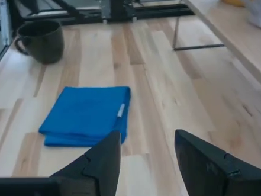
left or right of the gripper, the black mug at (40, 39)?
left
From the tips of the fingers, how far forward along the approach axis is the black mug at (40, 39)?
roughly 38.5cm
